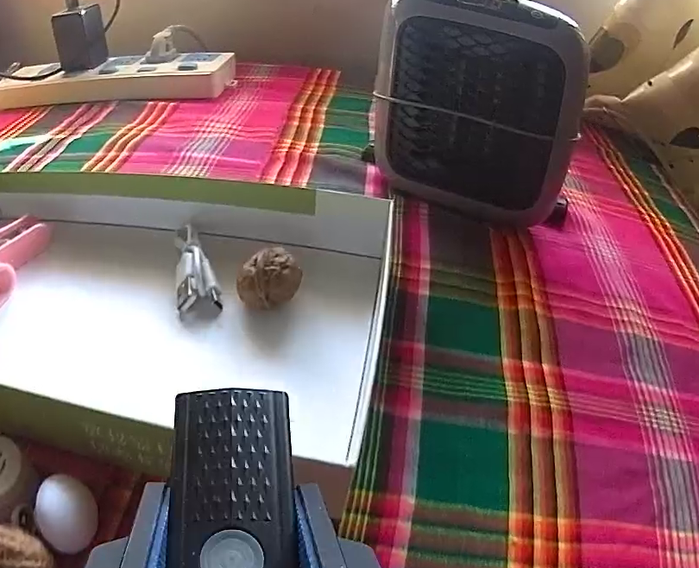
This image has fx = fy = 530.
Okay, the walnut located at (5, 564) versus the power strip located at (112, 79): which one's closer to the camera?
walnut

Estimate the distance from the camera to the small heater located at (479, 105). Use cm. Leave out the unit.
27.3

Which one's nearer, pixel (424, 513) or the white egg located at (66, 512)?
white egg located at (66, 512)

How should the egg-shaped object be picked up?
Gently, with a light grip.

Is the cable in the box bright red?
No, the cable in the box is white or light grey.

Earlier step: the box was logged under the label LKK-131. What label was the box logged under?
LKK-131

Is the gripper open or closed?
It's hard to tell, as only one ridged black finger pad is clearly visible.

